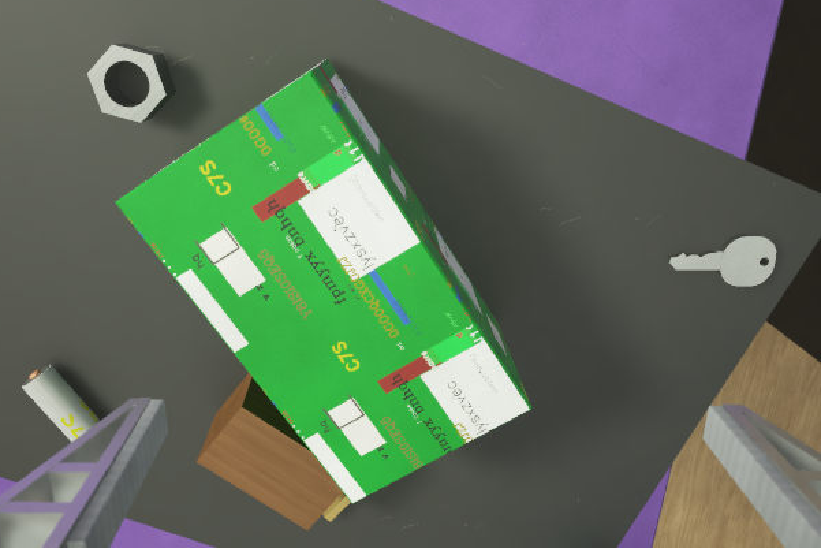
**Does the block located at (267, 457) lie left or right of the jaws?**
left

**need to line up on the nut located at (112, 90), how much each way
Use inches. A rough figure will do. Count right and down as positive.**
(-4, -2)

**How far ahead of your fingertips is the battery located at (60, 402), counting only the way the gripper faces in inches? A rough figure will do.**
6

